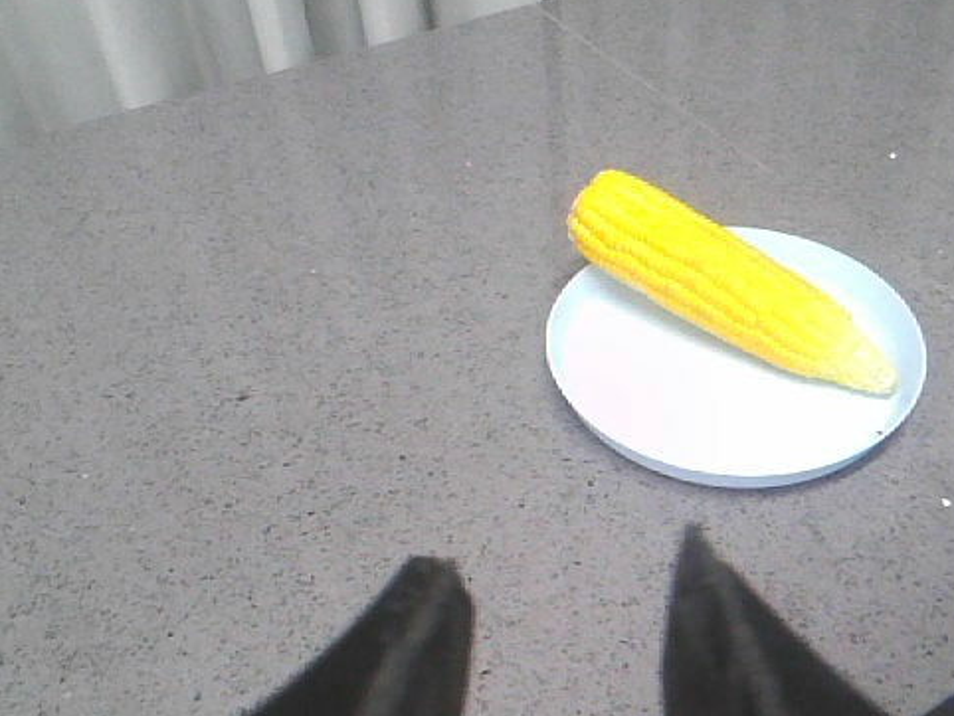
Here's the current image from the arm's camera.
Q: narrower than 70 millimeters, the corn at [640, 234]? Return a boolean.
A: true
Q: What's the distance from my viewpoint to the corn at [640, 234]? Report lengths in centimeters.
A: 47.4 centimeters
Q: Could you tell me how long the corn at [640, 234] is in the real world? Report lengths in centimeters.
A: 17.9 centimeters
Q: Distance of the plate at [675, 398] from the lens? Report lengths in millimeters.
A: 465 millimeters
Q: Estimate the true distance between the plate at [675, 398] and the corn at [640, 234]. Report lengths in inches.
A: 3.3 inches
